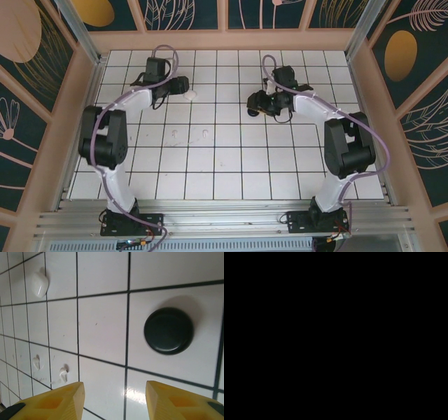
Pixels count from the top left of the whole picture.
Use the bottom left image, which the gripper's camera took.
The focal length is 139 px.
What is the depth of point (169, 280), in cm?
14.6
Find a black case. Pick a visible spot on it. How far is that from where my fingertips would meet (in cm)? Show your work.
Where the fingertips would meet: pixel (115, 388), depth: about 9.3 cm
Black case: pixel (168, 330), depth: about 13.5 cm
Ahead = object depth - fingertip depth = 13.5 - 9.3 = 4.2 cm
Right of the fingertips: about 5.4 cm
Down from the fingertips: about -4.1 cm
Straight-line distance = sqrt(ahead^2 + right^2 + down^2) = sqrt(4.2^2 + 5.4^2 + (-4.1)^2) = 8.0 cm
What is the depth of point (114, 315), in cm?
19.3
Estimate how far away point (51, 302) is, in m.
0.282
